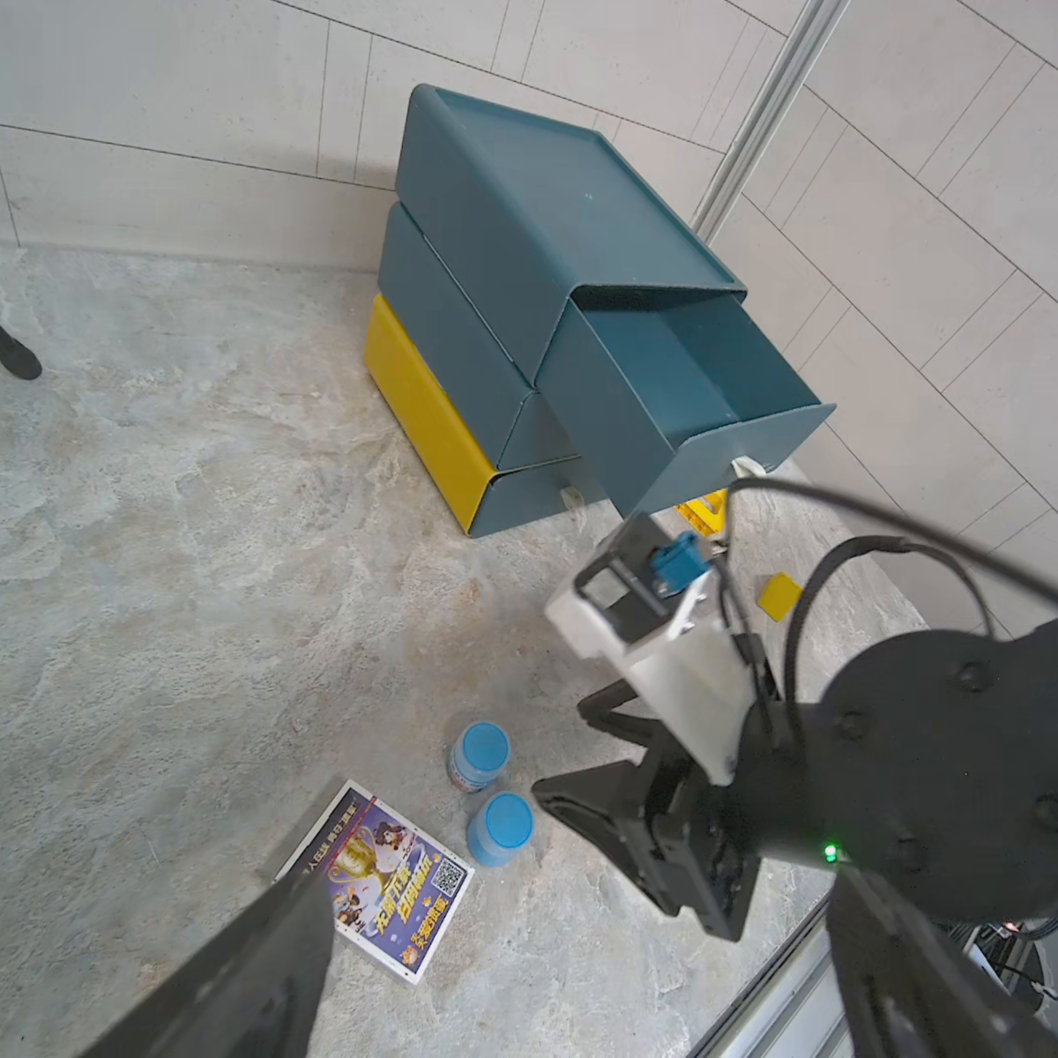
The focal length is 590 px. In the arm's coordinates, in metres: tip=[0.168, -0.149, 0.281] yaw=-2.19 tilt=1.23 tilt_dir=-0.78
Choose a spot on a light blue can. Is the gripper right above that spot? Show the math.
Light blue can: pixel (498, 831)
Going straight down, the gripper lands at: (351, 1022)
Gap right in the picture ≈ 0.054 m
Gap up in the picture ≈ 0.079 m
Picture right, in the arm's axes = (cos(yaw), sin(yaw)) = (cos(-2.19), sin(-2.19)) = (-0.580, -0.814)
Picture up, in the arm's axes = (-sin(yaw), cos(yaw)) = (0.814, -0.580)
Move = gap right × picture right + gap up × picture up = 0.054 × (-0.580, -0.814) + 0.079 × (0.814, -0.580) = (0.033, -0.090) m
New position = tip + move = (0.168, -0.149) + (0.033, -0.090) = (0.201, -0.239) m
Distance to move = √(0.033² + (-0.090)²) = 0.096 m
Lined up (within 0.02 m)? 0.096 ≥ 0.02, so no
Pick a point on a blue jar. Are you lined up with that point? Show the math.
Blue jar: pixel (480, 747)
Going straight down, the gripper lands at: (351, 1022)
Gap right in the picture ≈ 0.038 m
Gap up in the picture ≈ 0.121 m
Picture right, in the arm's axes = (cos(yaw), sin(yaw)) = (cos(-2.19), sin(-2.19)) = (-0.580, -0.814)
Picture up, in the arm's axes = (-sin(yaw), cos(yaw)) = (0.814, -0.580)
Move = gap right × picture right + gap up × picture up = 0.038 × (-0.580, -0.814) + 0.121 × (0.814, -0.580) = (0.076, -0.101) m
New position = tip + move = (0.168, -0.149) + (0.076, -0.101) = (0.244, -0.250) m
Distance to move = √(0.076² + (-0.101)²) = 0.126 m
Lined up (within 0.02 m)? 0.126 ≥ 0.02, so no
